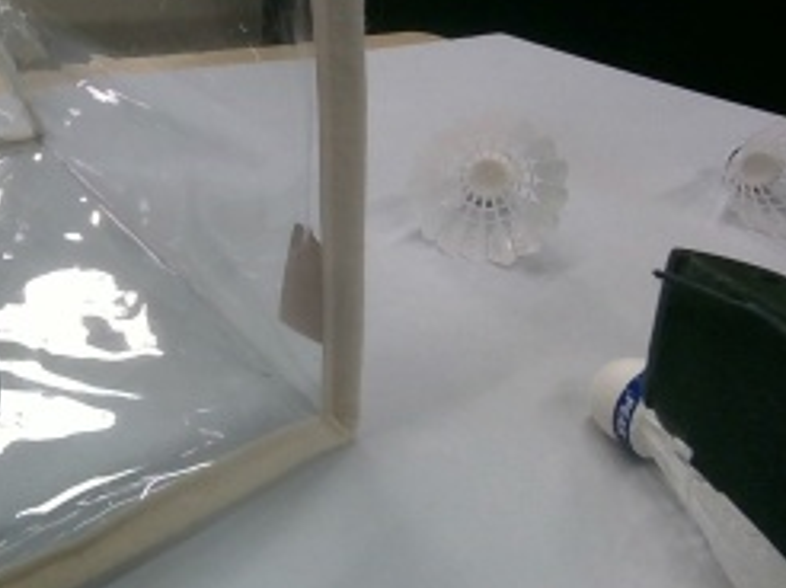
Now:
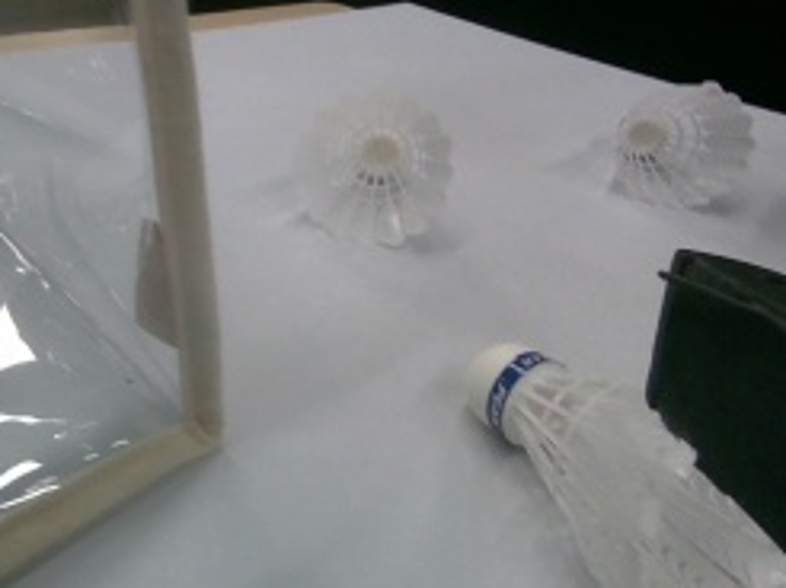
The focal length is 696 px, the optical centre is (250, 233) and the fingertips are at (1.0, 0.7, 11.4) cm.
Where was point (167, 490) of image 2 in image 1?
[307, 476]
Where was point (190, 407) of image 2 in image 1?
[328, 400]
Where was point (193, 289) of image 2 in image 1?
[345, 287]
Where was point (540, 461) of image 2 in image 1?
[672, 472]
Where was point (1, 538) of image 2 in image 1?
[152, 510]
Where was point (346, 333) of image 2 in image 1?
[465, 344]
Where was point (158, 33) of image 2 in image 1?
[335, 52]
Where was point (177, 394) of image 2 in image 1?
[315, 388]
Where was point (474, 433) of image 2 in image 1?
[599, 443]
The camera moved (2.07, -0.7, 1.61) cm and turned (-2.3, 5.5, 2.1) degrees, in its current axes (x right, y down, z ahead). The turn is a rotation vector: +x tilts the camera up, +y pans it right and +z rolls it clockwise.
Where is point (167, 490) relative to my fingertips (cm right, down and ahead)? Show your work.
Match in image 1: (307, 476)
Lens distortion: small
Without the rotation = (307, 476) rotated by (2.3, -5.5, -2.1) degrees = (248, 443)
Shift in x = 248 - 167 = 81 px
Pixels from centre = 248 - 250 = -2 px
Depth = (focal length * move right - pixels from centre * move ahead) / shift = (696 * 2.07 - (-2) * 1.61) / 81 = (1440.72 - (-3.22)) / 81 = 1443.94 / 81 = 17.8 cm
Right of the camera = (x - centre x) * depth / focal length = (167 - 250) * 17.8 / 696 = -2.1 cm
Down from the camera = (y - centre y) * depth / focal length = (490 - 233) * 17.8 / 696 = 6.6 cm
From the fingertips = (right, down, depth) - fingertips = (-2.1, 6.6, 17.8) - (1.0, 0.7, 11.4) = (-3.1, 5.9, 6.4) cm
Between the fingers? no
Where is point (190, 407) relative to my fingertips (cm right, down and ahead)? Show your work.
Match in image 1: (328, 400)
Lens distortion: small
Without the rotation = (328, 400) rotated by (2.3, -5.5, -2.1) degrees = (266, 368)
Shift in x = 266 - 190 = 76 px
Pixels from centre = 266 - 250 = 16 px
Depth = (focal length * move right - pixels from centre * move ahead) / shift = (696 * 2.07 - 16 * 1.61) / 76 = (1440.72 - 25.76) / 76 = 1414.96 / 76 = 18.6 cm
Right of the camera = (x - centre x) * depth / focal length = (190 - 250) * 18.6 / 696 = -1.6 cm
Down from the camera = (y - centre y) * depth / focal length = (407 - 233) * 18.6 / 696 = 4.7 cm
From the fingertips = (right, down, depth) - fingertips = (-1.6, 4.7, 18.6) - (1.0, 0.7, 11.4) = (-2.6, 4.0, 7.2) cm
Between the fingers? no
